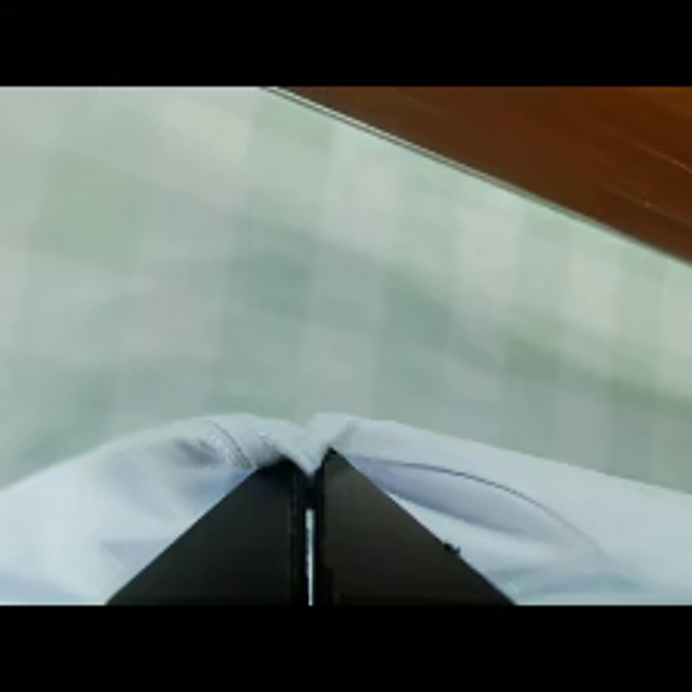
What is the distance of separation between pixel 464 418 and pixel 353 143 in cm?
13.9

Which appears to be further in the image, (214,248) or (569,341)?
(569,341)

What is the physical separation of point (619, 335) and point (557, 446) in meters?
0.075

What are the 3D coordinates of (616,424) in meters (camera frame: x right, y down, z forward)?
(0.161, 0.037, 0.406)

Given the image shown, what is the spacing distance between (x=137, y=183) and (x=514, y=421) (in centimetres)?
21.3

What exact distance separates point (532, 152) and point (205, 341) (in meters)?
0.204

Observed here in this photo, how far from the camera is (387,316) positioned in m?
0.339

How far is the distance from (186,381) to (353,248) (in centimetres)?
9.6

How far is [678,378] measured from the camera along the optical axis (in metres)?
0.430

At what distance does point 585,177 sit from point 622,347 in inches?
3.75

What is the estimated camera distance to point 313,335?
0.320 m

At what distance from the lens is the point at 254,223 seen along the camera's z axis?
1.013ft

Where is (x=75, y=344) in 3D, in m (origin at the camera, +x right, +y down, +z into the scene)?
(-0.091, -0.005, 0.274)

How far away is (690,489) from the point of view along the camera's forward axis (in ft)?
1.417

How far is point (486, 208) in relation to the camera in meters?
0.368

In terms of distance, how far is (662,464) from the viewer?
1.386 ft

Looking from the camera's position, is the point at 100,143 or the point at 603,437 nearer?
the point at 100,143

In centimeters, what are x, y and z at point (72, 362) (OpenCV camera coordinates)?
(-9.2, 0.2, 27.4)

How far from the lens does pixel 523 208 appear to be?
37.9 cm

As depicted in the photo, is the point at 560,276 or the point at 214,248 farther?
the point at 560,276

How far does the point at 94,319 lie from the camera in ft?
0.911
